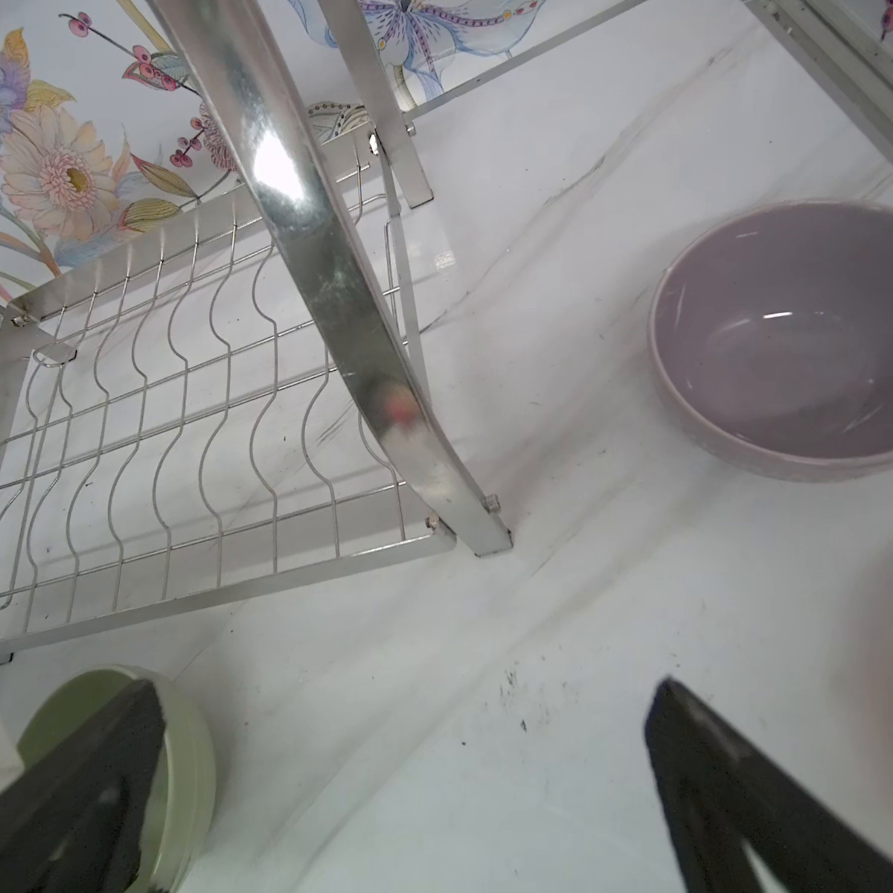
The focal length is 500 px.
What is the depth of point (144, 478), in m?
0.392
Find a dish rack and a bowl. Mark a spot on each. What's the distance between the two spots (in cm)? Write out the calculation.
Dish rack: pixel (206, 451), depth ≈ 37.1 cm
Bowl: pixel (831, 333), depth ≈ 23.3 cm
Gap in the image plane ≈ 35.1 cm
Depth gap = 37.1 − 23.3 = 13.8 cm
Straight-line distance = √(gap in the image plane² + depth gap²) = √(35.1² + 13.8²) = 37.7 cm
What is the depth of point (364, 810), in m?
0.246
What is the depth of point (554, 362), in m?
0.301
